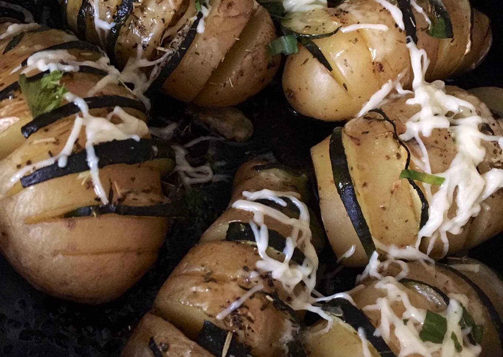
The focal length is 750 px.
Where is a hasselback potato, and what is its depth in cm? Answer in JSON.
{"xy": [238, 275], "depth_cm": 22.9}
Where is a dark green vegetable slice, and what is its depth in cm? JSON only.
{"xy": [105, 157], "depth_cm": 22.2}
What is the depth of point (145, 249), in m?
0.238
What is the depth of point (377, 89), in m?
0.269
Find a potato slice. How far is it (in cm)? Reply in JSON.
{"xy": [243, 66], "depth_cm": 27.0}
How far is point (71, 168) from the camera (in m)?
0.219
